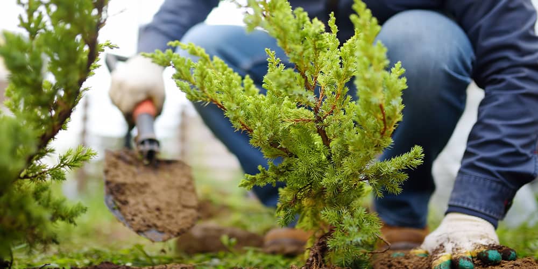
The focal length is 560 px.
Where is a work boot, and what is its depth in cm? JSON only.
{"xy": [285, 241], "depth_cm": 100.5}
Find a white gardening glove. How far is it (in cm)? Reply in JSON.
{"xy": [137, 85], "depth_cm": 92.7}
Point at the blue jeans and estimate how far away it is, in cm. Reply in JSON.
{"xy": [422, 98], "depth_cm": 88.5}
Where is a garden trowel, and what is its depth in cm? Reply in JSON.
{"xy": [149, 184], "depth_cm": 95.6}
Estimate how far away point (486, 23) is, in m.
0.85
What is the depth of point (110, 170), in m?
0.91
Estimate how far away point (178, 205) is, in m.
0.95
